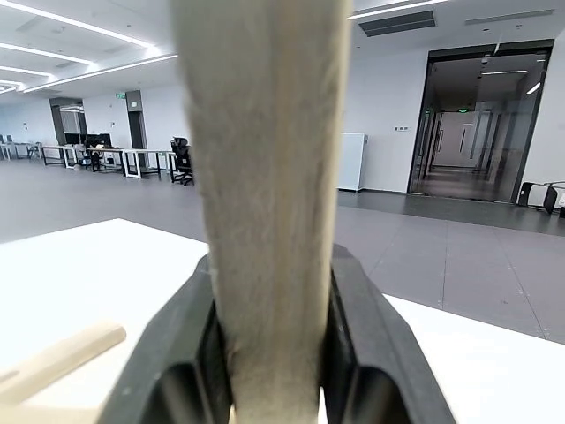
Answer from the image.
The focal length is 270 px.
I'd like the distance from the camera to pixel column 76, row 253.
[A] 38 centimetres [B] 55 centimetres

B

How far off is pixel column 301, row 199 from whoever took this picture?
[A] 9 centimetres [B] 32 centimetres [C] 5 centimetres [D] 17 centimetres

C

Pixel column 56, row 252 is how far from the camera?
[A] 55 centimetres [B] 85 centimetres

A

whats closer to the camera pixel column 222, row 145 or pixel column 516, row 394
[A] pixel column 222, row 145 [B] pixel column 516, row 394

A

Could you estimate how far pixel column 290, row 322 is from the camera?
[A] 27 centimetres [B] 16 centimetres [C] 6 centimetres [D] 10 centimetres

C

How far is pixel column 395, row 359 from me, looking through this camera? No need to be exact.

5 centimetres

